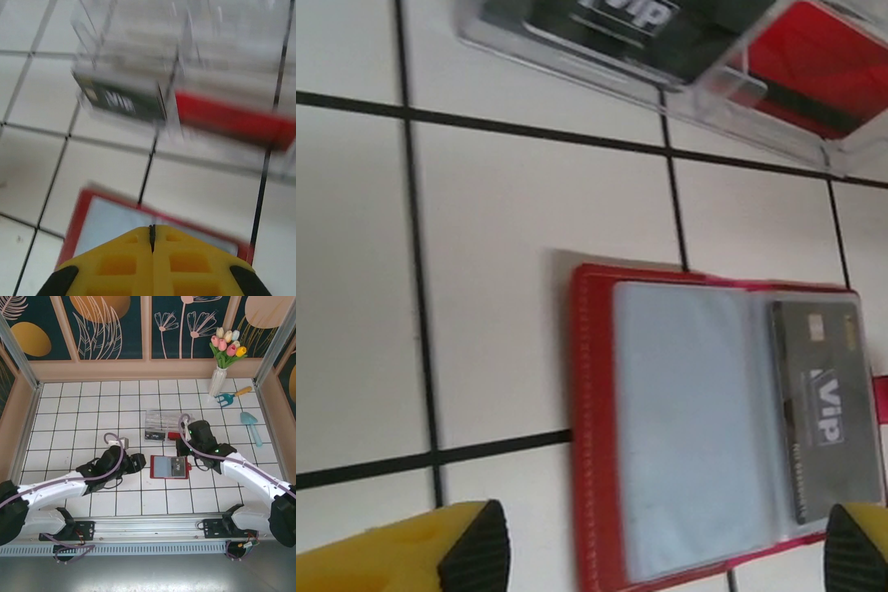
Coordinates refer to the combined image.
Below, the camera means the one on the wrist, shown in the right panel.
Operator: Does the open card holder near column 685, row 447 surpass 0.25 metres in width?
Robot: nope
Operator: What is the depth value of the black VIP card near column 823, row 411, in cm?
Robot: 26.1
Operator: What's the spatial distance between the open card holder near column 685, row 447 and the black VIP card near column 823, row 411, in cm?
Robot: 7.3
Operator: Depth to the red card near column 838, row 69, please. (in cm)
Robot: 26.4
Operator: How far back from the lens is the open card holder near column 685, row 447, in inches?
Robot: 8.5
